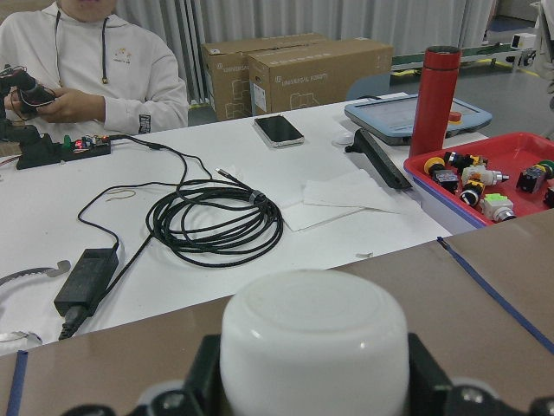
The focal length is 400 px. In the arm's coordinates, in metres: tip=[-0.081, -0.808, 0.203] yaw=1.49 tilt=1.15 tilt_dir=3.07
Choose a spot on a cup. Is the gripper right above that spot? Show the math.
Cup: at (314, 340)
Going straight down, the gripper lands at: (308, 353)
Offset right in the picture: about 0.000 m
Offset up in the picture: about -0.035 m, ignoring height (the point only appears above the landing spot because of the viewpoint)
Picture right, in the arm's axes = (cos(yaw), sin(yaw)) = (cos(1.49), sin(1.49)) = (0.081, 0.997)
Picture up, in the arm's axes = (-sin(yaw), cos(yaw)) = (-0.997, 0.081)
Move = offset right * picture right + offset up * picture up = 0.000 * (0.081, 0.997) + (-0.035) * (-0.997, 0.081) = (0.035, -0.003) m
Goal = tip + move = (-0.081, -0.808) + (0.035, -0.003) = (-0.046, -0.811) m
Length of the move = sqrt(0.035^2 + (-0.003)^2) = 0.035 m
Lined up (within 0.02 m)? 0.035 >= 0.02, so no
